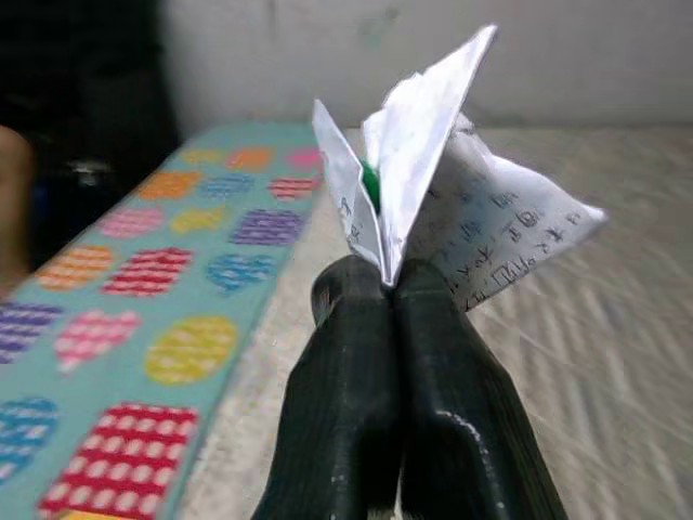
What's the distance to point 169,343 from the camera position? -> 63 centimetres
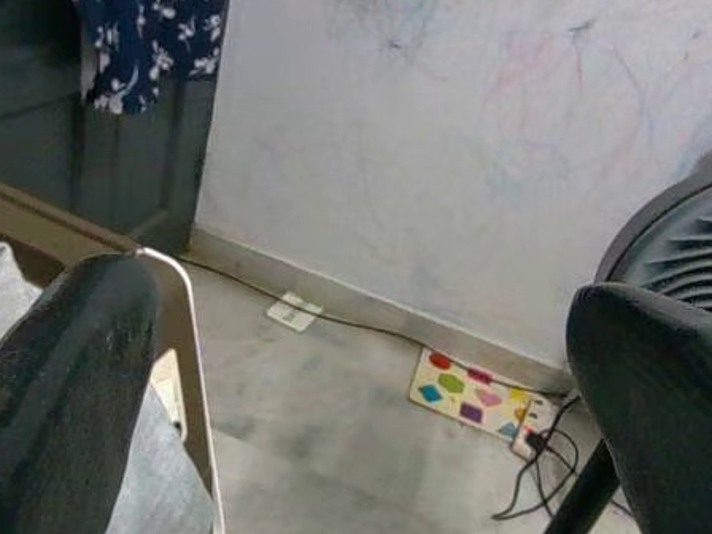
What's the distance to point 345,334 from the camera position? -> 136 centimetres
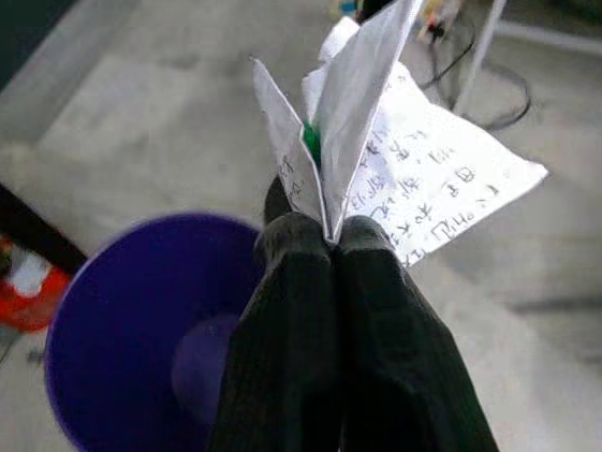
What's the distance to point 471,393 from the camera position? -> 6 centimetres
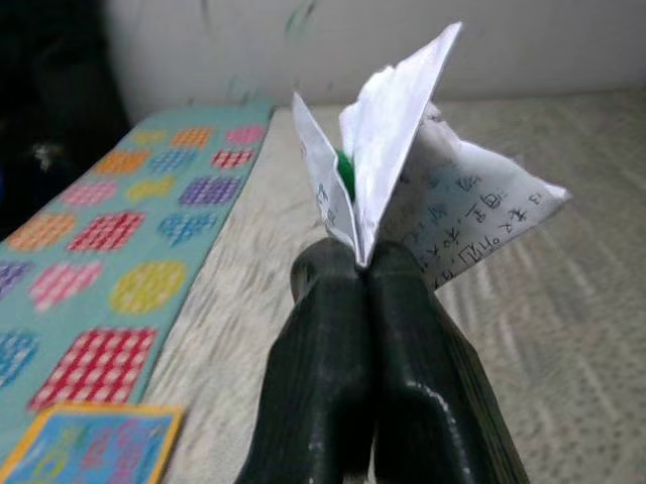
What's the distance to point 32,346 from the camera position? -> 61 centimetres
